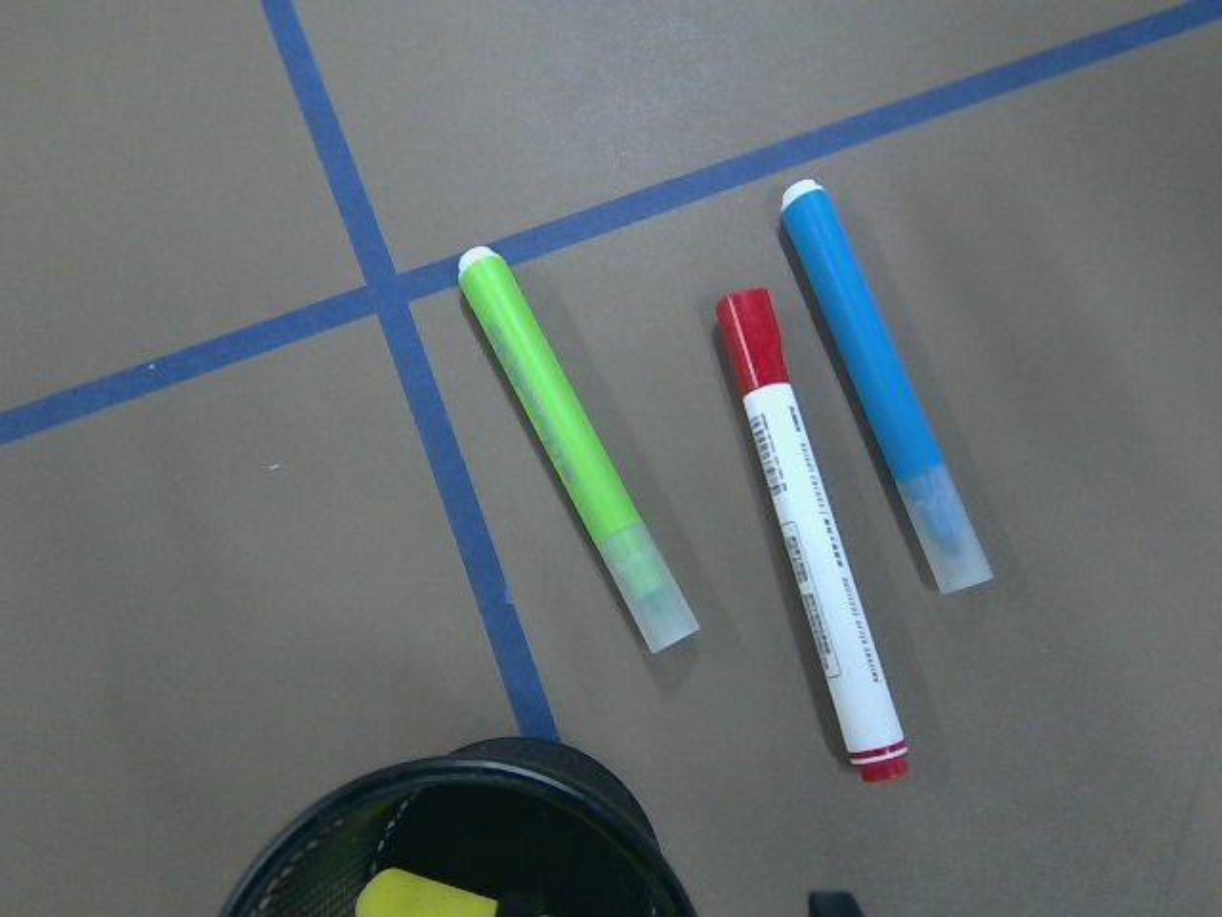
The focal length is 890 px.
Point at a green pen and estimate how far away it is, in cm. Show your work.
Pixel: (652, 593)
Edges: (470, 250), (675, 640)
Apparent size = sqrt((675 - 470)^2 + (640 - 250)^2) = 441 px
Physical size ≈ 13.2 cm
Distance from the camera = focal length * physical size / apparent size = 890 * 13.2 / 441 = 26.6 cm
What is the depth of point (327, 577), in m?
0.26
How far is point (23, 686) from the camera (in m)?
0.25
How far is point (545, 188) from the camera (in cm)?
29.0
